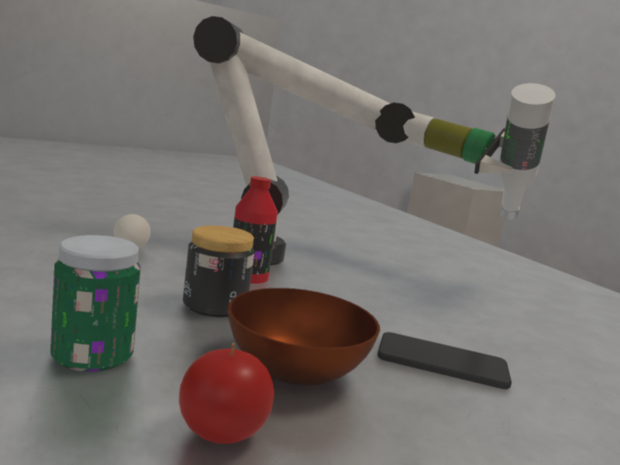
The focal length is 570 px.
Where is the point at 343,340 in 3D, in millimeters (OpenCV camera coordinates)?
(38, 121, 637)

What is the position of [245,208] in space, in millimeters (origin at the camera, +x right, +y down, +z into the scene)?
(-94, -34, 826)

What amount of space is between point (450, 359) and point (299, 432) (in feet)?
0.810

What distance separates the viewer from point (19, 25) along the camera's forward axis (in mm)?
1833

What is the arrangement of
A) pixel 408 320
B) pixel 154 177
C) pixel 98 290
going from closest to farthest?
pixel 98 290
pixel 408 320
pixel 154 177

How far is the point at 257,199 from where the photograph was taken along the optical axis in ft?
2.718

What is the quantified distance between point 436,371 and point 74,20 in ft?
5.883

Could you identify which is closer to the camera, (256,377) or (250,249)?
(256,377)

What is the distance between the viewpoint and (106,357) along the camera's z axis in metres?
0.536

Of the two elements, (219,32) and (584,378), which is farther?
(219,32)

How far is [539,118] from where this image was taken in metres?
0.820

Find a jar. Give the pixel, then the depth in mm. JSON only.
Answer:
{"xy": [217, 269], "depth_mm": 686}

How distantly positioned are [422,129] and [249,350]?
560mm

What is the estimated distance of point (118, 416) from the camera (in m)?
0.476

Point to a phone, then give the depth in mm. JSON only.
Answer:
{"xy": [445, 359], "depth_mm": 665}

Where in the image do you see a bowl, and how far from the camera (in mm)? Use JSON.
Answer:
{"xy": [302, 328], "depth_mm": 659}

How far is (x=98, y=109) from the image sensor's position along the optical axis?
2024 millimetres

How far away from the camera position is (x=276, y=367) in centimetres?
53.5

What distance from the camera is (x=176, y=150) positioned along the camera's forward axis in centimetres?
220.9

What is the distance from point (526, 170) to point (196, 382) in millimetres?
647
